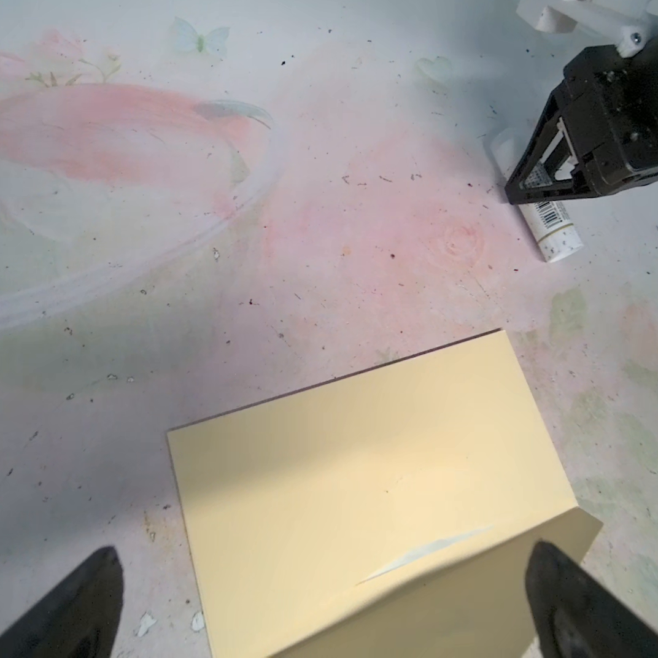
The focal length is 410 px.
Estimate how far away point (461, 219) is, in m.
0.309
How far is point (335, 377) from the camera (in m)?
0.249
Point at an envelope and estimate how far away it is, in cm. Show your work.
Pixel: (373, 482)
Edge pixels: (197, 589), (566, 476)
Size in the image = √((566 - 197)² + (589 - 476)²) = 386 px
Real size ≈ 22.3 cm
Depth = focal length × real size / size in the image = 410 × 22.3 / 386 = 23.7 cm
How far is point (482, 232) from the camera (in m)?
0.310
